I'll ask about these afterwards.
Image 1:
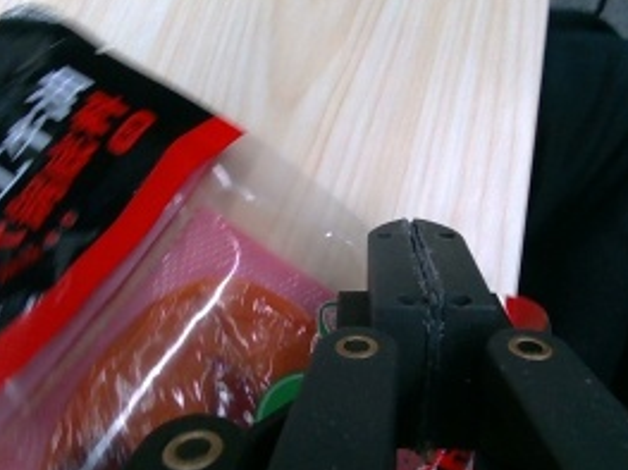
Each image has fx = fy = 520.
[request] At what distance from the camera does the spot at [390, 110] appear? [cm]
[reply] about 13.9 cm
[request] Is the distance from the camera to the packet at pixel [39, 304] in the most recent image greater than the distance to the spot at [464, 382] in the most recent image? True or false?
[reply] true
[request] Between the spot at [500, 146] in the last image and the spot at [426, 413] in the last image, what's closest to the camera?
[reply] the spot at [426, 413] in the last image
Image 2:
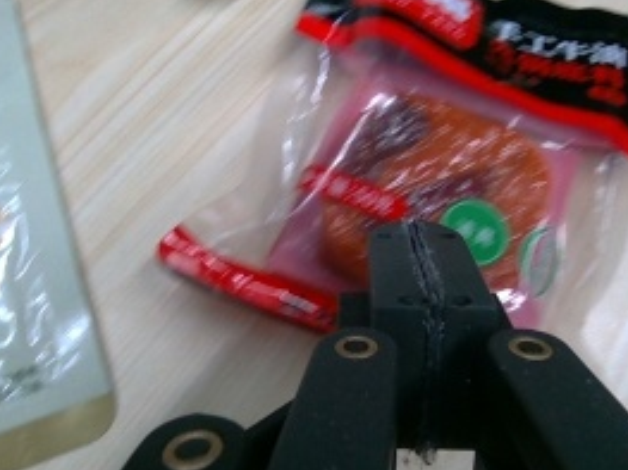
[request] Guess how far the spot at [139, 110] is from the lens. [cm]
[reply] about 16.5 cm
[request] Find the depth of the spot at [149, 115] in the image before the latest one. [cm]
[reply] about 12.0 cm
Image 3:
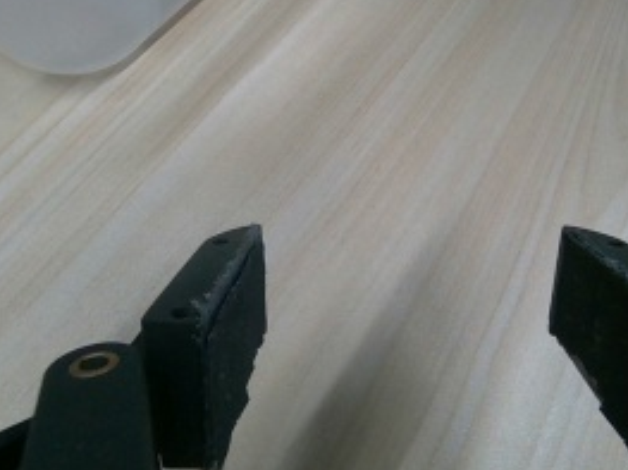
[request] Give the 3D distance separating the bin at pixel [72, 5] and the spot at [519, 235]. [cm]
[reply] about 13.6 cm
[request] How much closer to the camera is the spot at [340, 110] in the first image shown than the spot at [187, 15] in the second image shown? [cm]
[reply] 4.2 cm
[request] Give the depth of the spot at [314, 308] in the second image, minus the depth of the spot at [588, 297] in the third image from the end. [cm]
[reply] -4.4 cm
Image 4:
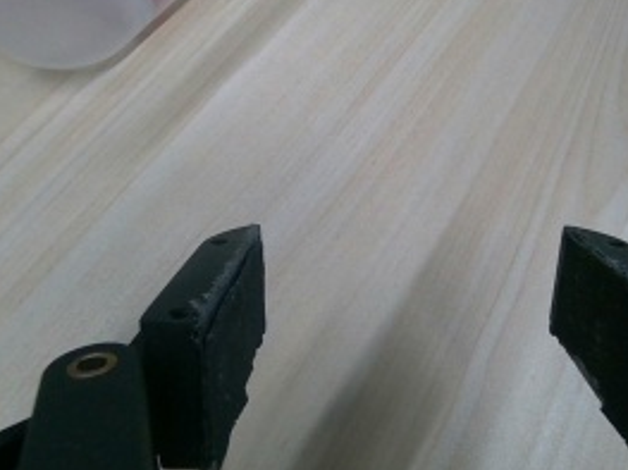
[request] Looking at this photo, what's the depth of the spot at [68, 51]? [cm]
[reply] about 14.9 cm
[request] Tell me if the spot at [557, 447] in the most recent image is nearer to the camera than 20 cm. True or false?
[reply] true
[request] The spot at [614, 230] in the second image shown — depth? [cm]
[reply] about 15.0 cm
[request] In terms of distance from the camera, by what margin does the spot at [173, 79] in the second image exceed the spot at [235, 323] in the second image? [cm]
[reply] about 2.9 cm
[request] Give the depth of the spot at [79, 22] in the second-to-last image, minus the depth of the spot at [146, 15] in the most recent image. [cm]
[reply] -2.2 cm
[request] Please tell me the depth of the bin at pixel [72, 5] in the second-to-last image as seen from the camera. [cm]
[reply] about 13.2 cm
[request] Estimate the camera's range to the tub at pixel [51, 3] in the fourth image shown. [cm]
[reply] about 13.1 cm
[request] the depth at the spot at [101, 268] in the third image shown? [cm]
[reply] about 14.2 cm
